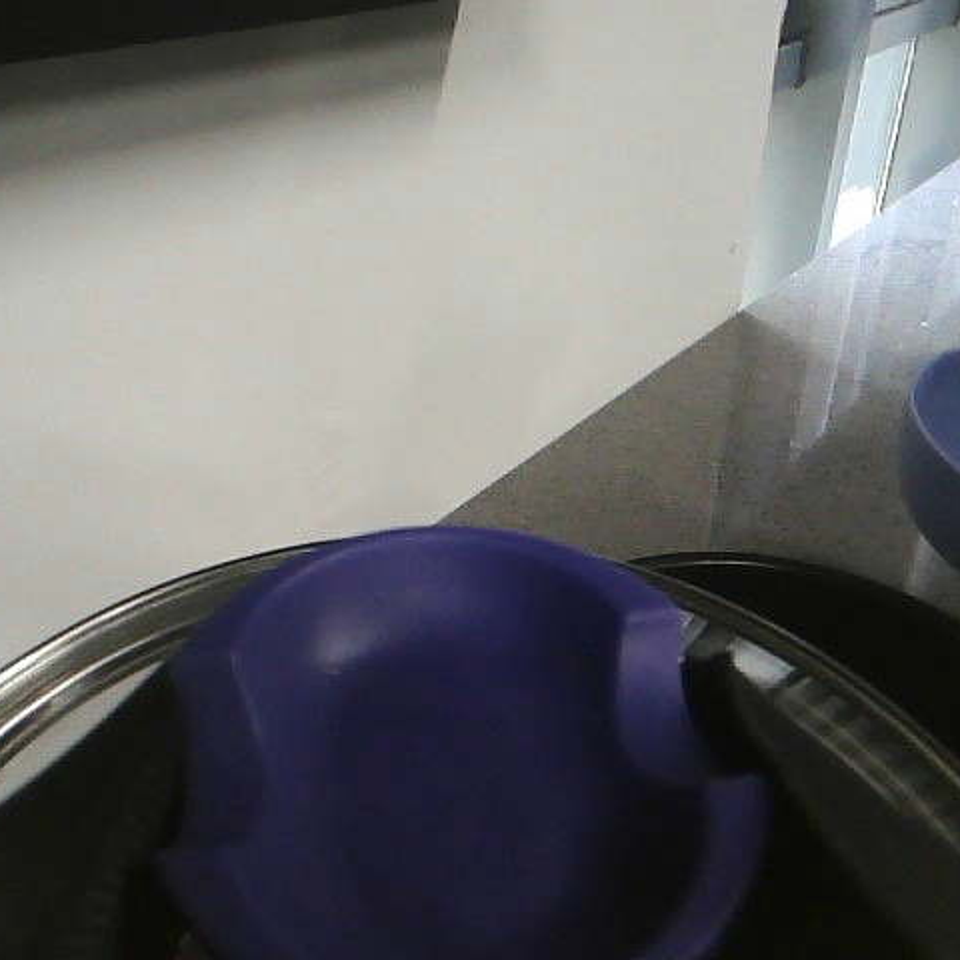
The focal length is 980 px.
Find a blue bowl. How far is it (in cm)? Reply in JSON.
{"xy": [447, 759], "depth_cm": 10.0}
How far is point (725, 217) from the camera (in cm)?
77.4
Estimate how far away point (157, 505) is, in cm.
42.1
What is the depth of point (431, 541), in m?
0.115
